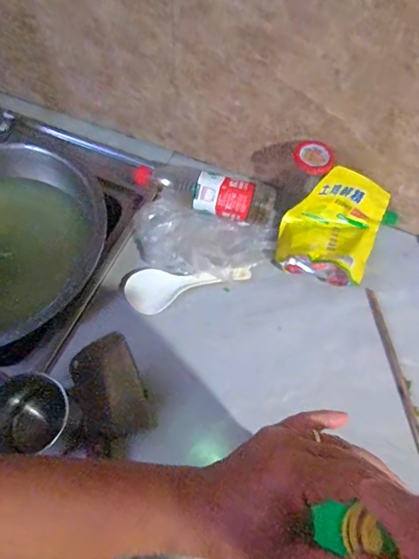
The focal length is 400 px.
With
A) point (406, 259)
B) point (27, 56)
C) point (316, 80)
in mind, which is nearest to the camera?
point (316, 80)

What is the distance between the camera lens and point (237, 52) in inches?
21.73

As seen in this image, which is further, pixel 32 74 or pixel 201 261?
pixel 32 74

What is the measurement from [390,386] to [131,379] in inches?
13.91

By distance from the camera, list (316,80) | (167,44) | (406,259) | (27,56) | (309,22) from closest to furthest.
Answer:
(309,22) → (316,80) → (167,44) → (406,259) → (27,56)

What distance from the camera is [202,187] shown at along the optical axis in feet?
2.07

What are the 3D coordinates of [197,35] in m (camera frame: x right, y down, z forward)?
(-0.016, -0.338, 0.559)

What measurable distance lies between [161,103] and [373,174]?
364 millimetres

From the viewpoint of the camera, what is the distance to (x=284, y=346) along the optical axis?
573 millimetres

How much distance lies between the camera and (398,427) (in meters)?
0.52

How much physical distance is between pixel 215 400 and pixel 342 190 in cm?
38.0

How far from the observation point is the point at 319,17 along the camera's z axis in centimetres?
46.7

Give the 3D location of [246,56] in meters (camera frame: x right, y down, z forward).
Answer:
(0.051, -0.304, 0.550)

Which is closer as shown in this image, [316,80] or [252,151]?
[316,80]

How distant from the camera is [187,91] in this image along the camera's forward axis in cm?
63.9

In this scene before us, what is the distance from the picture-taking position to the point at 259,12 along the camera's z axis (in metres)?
0.49

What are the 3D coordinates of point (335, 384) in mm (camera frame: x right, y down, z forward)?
(171, 142, 548)

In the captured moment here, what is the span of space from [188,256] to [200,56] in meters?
0.29

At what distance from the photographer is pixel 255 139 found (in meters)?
0.66

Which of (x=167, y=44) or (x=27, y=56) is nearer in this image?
(x=167, y=44)

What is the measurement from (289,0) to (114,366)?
509 millimetres

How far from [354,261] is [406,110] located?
0.696 ft

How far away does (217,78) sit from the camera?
601 mm
